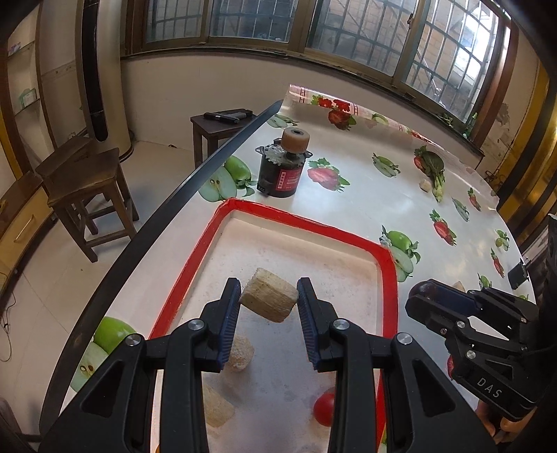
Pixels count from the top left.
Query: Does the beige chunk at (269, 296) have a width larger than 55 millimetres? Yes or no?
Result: No
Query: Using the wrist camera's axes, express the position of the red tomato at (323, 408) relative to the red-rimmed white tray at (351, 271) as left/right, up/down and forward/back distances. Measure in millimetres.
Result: Left by 53 millimetres, then down by 91 millimetres, then back by 113 millimetres
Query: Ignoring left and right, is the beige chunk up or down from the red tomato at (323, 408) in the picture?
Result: Up
